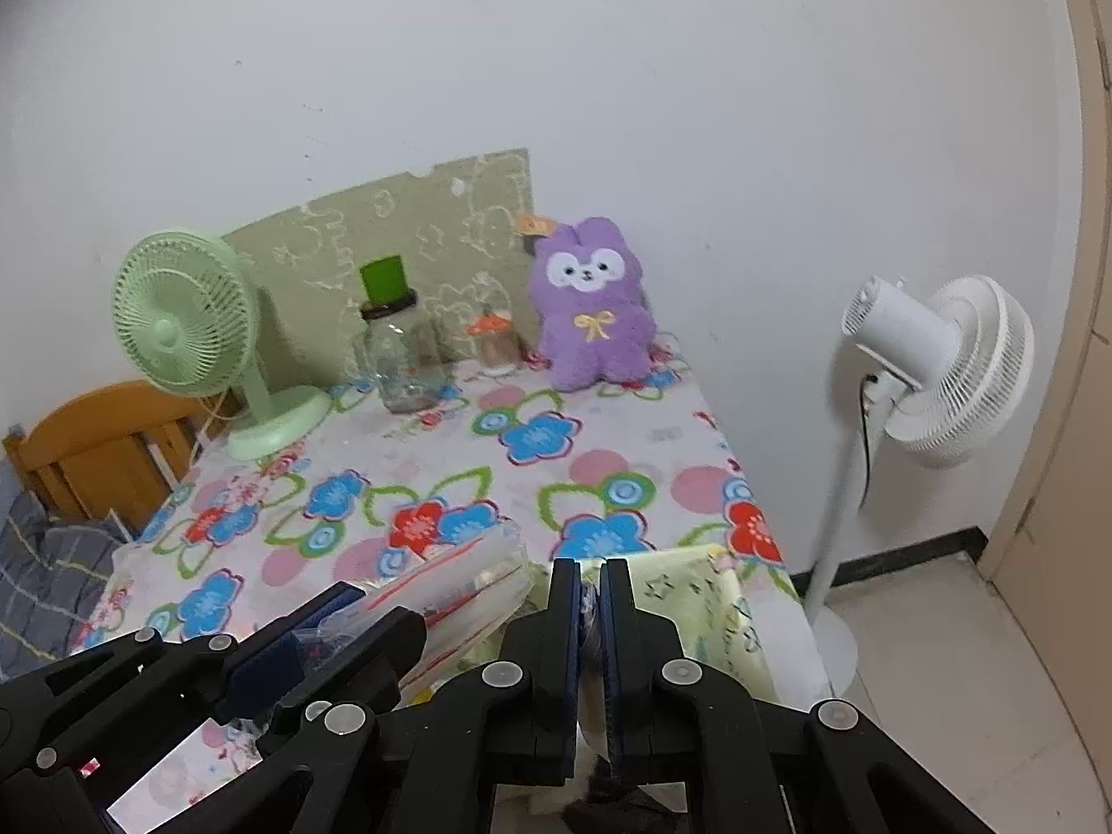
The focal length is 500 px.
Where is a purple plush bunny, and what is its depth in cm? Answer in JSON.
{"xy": [596, 326], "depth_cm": 54.8}
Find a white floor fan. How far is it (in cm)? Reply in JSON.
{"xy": [953, 356], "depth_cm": 51.4}
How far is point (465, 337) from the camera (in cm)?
68.7
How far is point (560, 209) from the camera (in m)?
0.598
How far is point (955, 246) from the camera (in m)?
0.620
